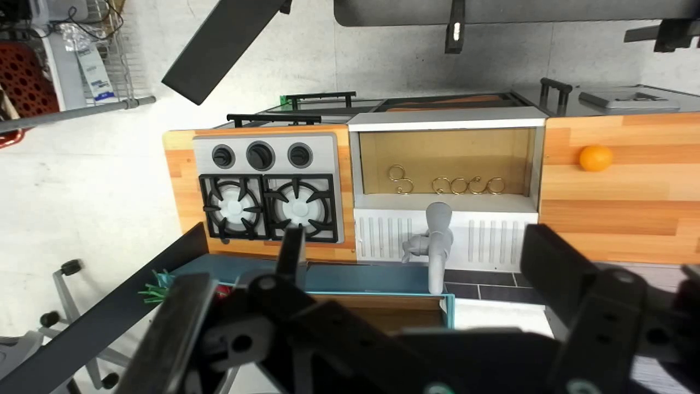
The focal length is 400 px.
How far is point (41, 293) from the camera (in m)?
2.124
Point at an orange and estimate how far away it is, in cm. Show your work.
Position in the image: (596, 157)
Edges: (595, 144), (595, 172)
Size in the image = 172 - 144 = 28 px
Real size ~ 4.5 cm
Distance from the camera = focal length * real size / size in the image = 400 * 4.5 / 28 = 64.3 cm
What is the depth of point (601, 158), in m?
0.662
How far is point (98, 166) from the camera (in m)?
1.767
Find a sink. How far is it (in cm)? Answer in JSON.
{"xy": [443, 139], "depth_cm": 79.2}
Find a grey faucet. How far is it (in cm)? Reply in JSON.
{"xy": [437, 241], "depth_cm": 72.7}
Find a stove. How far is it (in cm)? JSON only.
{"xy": [266, 186], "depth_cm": 84.0}
